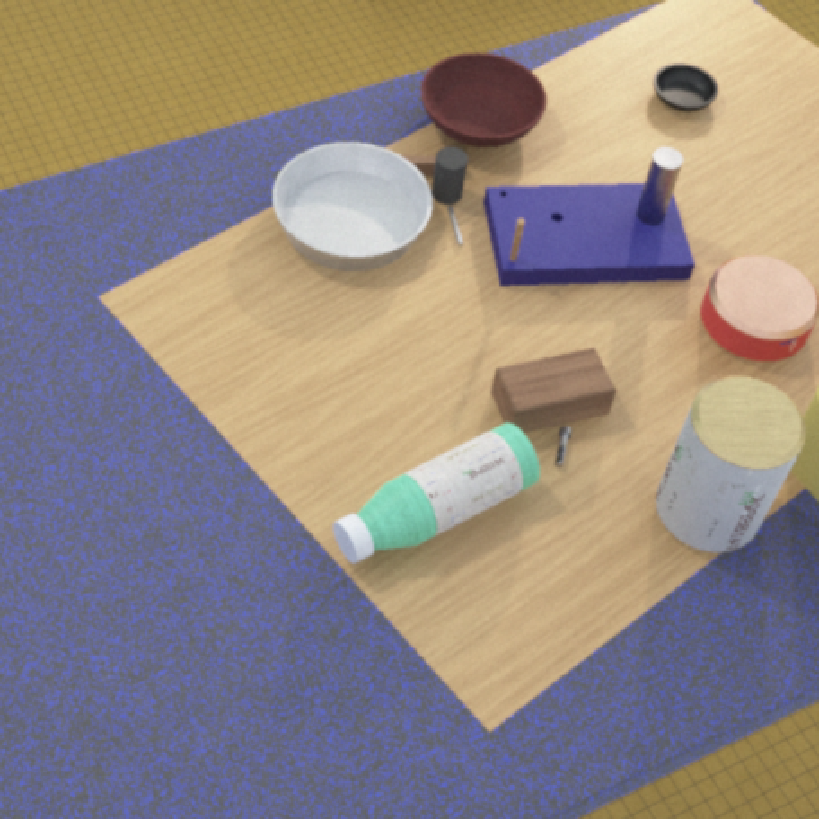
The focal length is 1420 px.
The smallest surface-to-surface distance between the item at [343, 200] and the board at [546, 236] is 4.8 cm.
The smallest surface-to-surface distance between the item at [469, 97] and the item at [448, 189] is 2.6 cm.
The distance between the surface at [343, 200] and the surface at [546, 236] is 16.7 cm.
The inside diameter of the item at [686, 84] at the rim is 5.2 cm.
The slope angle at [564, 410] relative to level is 89 deg.
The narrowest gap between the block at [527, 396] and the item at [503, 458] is 1.6 cm.
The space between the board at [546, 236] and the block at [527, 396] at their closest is 8.9 cm.
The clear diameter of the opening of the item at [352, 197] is 12.1 cm.
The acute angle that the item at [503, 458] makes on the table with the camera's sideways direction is 33 deg.
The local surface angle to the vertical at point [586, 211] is 90 deg.
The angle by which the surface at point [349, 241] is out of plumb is 90 deg.
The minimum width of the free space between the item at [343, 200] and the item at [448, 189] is 1.1 cm.
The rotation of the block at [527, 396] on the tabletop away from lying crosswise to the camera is 18 deg.
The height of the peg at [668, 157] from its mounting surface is 6.2 cm.
